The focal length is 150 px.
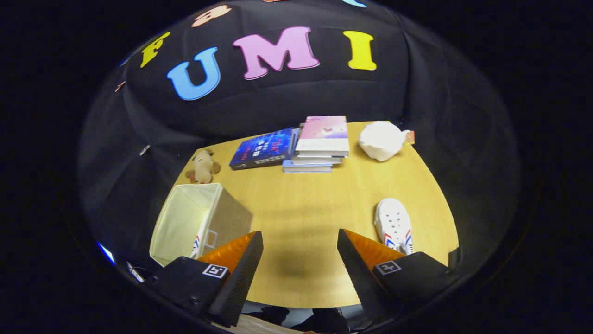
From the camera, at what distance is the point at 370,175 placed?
0.452 m

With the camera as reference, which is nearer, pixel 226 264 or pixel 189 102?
pixel 226 264

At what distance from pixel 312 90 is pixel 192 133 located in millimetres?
808

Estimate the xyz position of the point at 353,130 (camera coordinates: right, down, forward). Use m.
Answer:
(0.254, -0.235, 0.674)

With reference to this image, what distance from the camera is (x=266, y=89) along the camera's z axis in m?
0.622

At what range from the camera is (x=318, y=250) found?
0.316 metres

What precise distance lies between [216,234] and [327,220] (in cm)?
27.1

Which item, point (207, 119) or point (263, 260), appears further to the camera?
point (207, 119)

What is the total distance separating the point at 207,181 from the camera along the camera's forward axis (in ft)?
1.839

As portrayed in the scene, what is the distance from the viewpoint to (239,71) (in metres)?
0.523

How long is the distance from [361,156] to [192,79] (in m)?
0.942

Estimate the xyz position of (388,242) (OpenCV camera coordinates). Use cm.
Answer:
(18.9, 17.2, 25.4)

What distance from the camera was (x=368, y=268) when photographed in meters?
0.069

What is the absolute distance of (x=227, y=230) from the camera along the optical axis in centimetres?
29.1

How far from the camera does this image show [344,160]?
528mm

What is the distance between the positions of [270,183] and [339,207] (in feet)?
0.818

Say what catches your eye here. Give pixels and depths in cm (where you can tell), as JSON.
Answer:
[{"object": "small plush toy", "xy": [203, 167], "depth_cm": 58.1}, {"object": "blue book", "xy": [263, 148], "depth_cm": 56.9}, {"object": "white pouch", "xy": [382, 140], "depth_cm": 42.5}, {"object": "table", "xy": [305, 208], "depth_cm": 41.4}, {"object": "open beige fabric storage box", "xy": [204, 218]}]

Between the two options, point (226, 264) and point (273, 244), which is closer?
point (226, 264)
